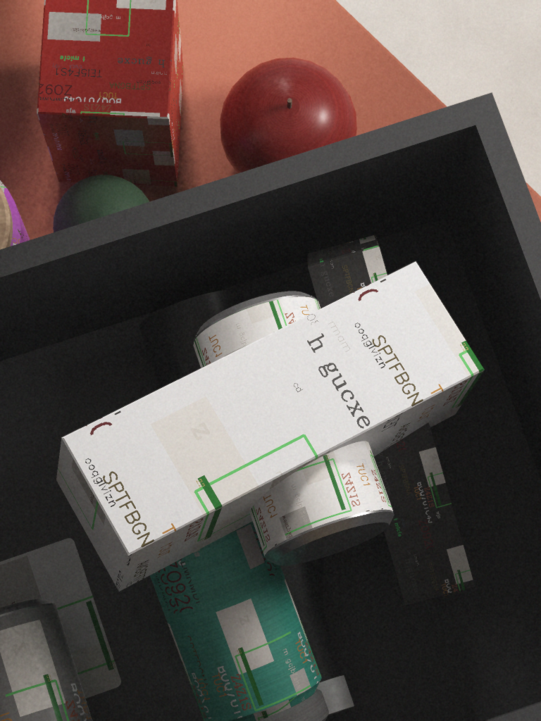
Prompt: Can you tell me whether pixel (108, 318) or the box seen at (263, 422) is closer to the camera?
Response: box seen at (263, 422)

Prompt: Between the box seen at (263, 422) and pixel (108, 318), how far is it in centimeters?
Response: 19.7

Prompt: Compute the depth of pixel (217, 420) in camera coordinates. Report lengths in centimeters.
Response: 97.5

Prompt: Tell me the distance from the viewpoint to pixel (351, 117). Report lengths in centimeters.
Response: 114.0

